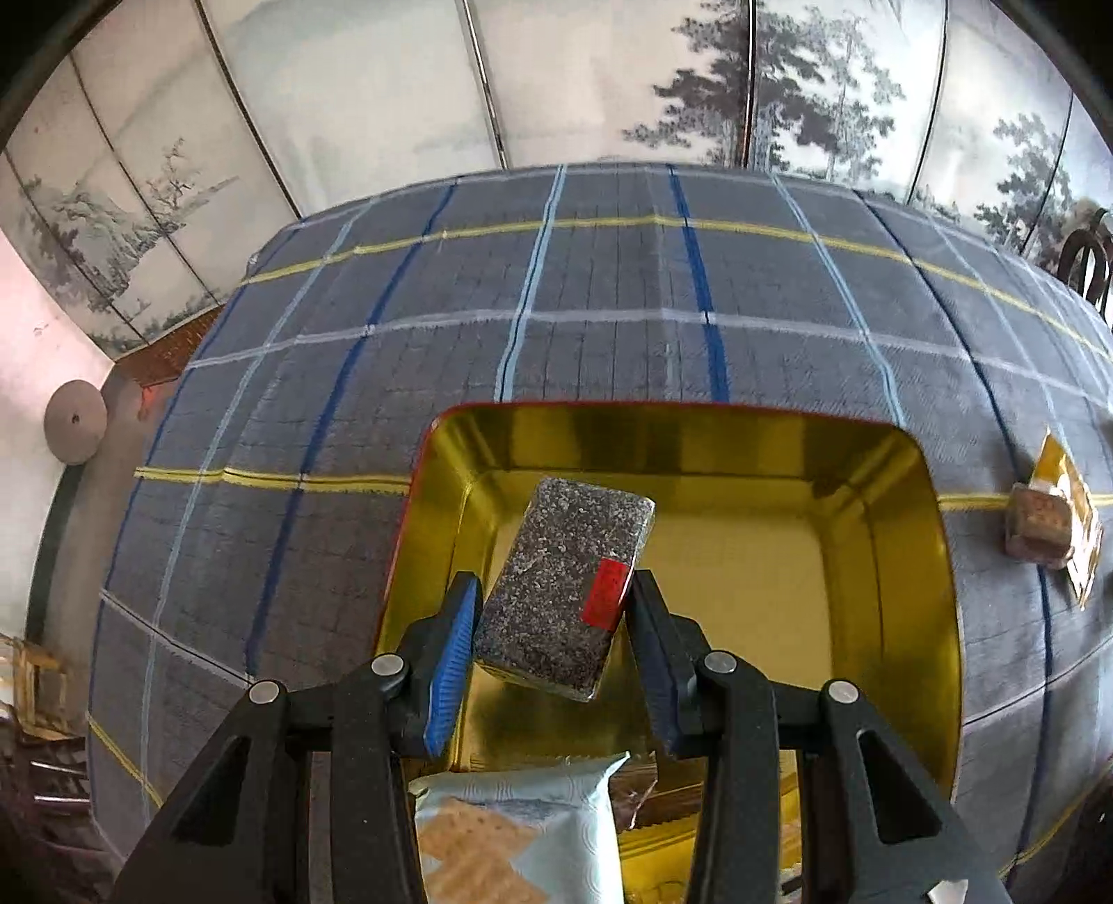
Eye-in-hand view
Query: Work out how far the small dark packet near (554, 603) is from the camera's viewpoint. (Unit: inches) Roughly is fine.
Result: 4 in.
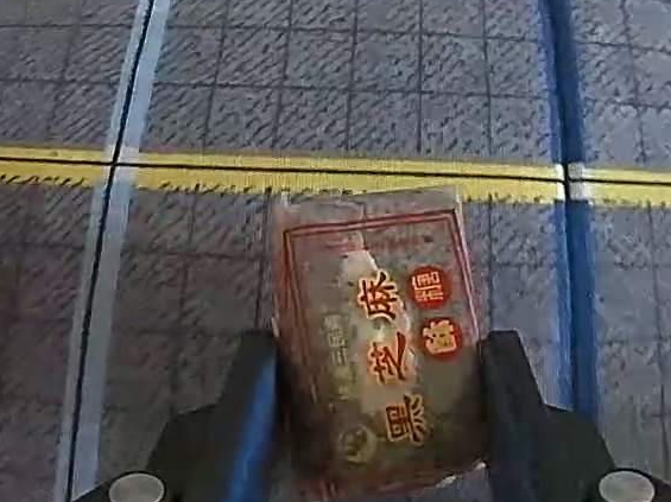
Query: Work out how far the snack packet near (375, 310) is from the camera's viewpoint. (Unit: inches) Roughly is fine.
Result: 4 in.
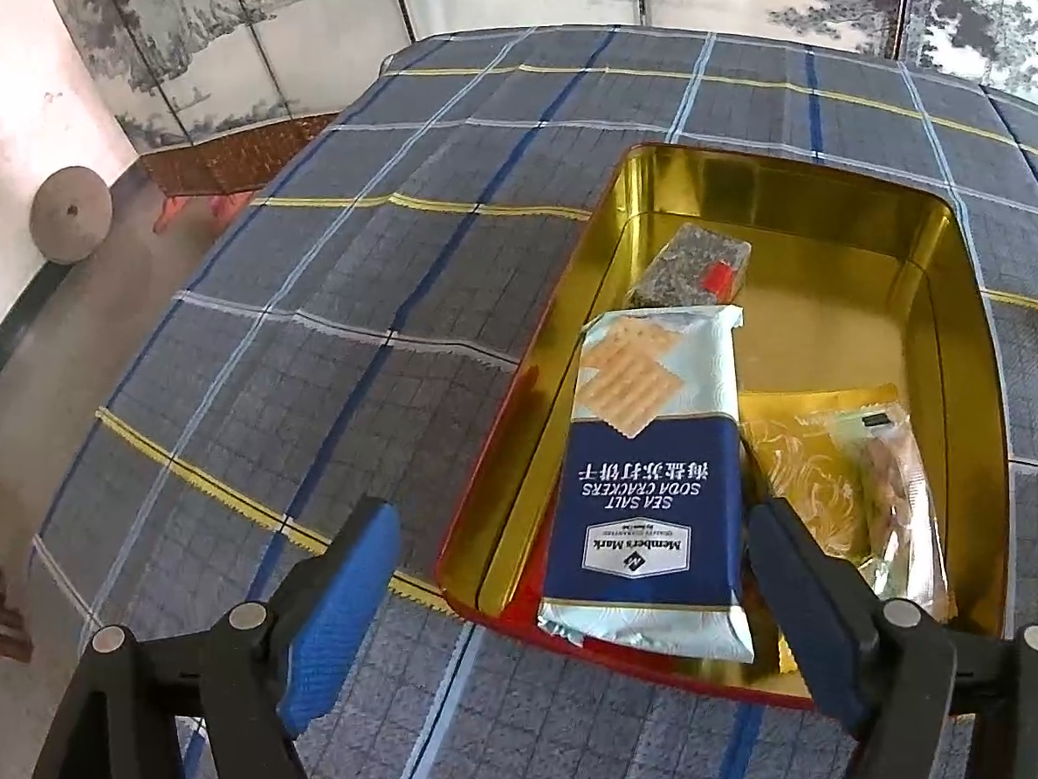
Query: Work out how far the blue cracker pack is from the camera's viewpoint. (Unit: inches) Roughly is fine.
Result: 6 in.
